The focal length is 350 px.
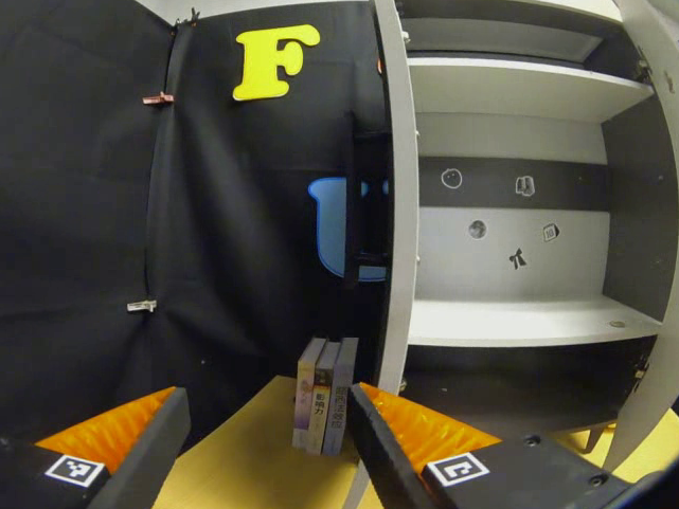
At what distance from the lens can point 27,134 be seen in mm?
441

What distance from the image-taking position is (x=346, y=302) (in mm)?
963

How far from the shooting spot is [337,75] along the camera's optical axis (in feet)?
2.878

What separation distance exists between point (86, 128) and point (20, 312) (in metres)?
0.536

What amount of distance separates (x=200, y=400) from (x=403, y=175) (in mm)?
1175

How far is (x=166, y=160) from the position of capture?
89.1cm

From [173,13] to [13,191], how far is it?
1045 mm

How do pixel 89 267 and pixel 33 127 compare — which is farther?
pixel 89 267

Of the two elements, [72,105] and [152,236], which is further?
[152,236]

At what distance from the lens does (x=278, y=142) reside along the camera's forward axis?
915 mm

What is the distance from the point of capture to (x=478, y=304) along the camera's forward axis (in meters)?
0.653

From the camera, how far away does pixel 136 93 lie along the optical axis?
74.5cm

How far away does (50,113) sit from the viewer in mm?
486

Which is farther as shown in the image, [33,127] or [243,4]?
[243,4]

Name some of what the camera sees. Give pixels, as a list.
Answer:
- wooden table (248, 492)

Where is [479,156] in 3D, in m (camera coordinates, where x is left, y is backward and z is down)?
(-0.316, -0.671, -0.232)

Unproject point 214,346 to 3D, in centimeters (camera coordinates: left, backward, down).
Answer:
(39.0, -100.4, 34.7)

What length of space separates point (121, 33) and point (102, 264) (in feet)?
2.533
